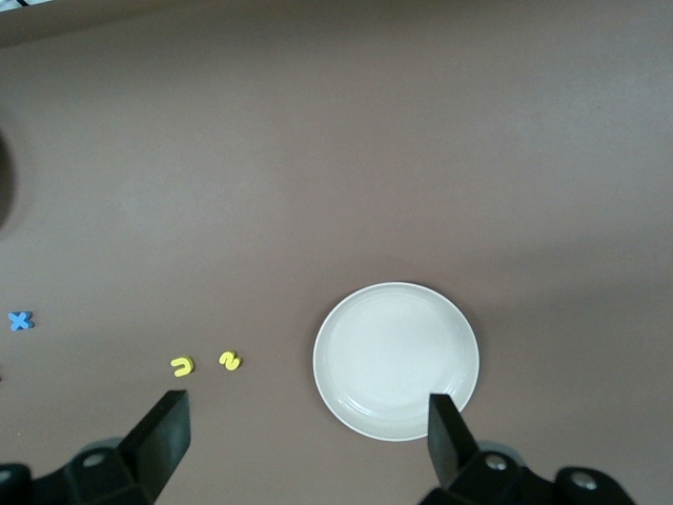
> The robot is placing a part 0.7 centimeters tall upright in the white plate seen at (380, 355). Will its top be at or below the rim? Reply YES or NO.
YES
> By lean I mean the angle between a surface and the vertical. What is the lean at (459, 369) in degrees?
approx. 63 deg
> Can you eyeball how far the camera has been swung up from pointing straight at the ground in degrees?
approx. 7 deg
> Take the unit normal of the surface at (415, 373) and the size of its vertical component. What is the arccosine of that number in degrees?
approx. 2 deg
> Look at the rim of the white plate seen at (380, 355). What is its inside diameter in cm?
approx. 18.7 centimeters
